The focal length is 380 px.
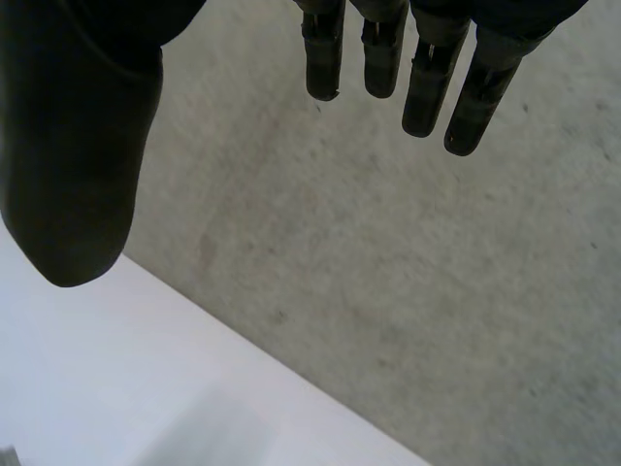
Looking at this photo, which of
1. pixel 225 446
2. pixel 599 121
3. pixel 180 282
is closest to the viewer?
pixel 225 446

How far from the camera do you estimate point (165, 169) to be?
714 mm

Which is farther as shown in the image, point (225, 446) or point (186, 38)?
point (186, 38)

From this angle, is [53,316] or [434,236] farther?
[434,236]

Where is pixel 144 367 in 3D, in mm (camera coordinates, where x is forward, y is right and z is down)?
(503, -216, 182)

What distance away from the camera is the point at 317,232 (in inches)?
26.65

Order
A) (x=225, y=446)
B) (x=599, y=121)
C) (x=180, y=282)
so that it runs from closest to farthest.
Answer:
1. (x=225, y=446)
2. (x=599, y=121)
3. (x=180, y=282)

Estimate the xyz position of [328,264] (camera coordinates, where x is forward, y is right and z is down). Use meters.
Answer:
(0.678, 0.038, 0.061)

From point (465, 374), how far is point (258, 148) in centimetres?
53.4

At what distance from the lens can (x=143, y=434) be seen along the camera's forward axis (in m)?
0.42

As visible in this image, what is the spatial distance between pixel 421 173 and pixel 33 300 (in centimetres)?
59.7

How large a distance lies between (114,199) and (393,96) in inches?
20.06

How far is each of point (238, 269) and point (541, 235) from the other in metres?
0.52

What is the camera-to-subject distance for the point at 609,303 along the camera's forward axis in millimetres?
607

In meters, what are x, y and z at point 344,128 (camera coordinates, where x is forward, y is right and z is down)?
(0.655, 0.065, -0.173)

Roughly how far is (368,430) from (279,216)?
409mm

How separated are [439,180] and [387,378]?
0.36m

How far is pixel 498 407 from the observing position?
64.9 cm

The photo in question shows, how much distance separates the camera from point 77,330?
49.1cm

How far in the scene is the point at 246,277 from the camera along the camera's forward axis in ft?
2.31

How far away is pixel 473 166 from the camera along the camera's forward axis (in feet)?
2.05

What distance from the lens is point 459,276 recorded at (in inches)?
25.32
